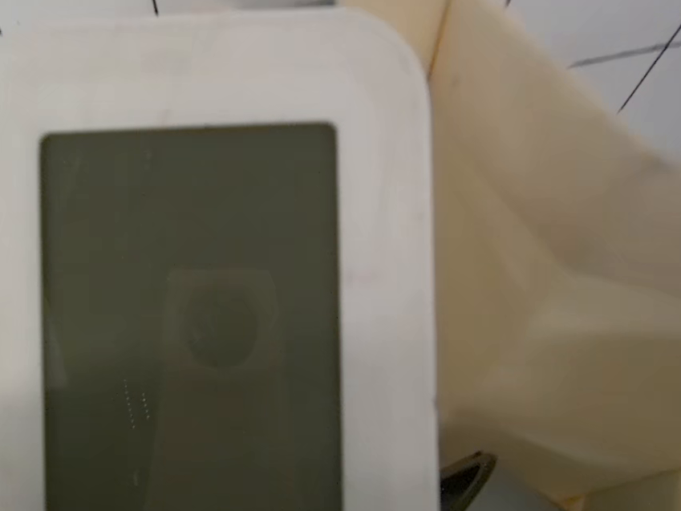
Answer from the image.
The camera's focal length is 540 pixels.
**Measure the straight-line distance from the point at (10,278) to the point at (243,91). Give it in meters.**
0.042 meters

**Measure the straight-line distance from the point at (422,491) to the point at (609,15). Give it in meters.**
0.231 meters

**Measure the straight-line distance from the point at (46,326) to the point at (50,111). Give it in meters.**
0.029 meters

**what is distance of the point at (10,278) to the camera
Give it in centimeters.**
6.8 centimeters

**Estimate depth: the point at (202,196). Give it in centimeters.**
7.6 centimeters

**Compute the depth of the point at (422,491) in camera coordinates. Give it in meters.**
0.076 meters

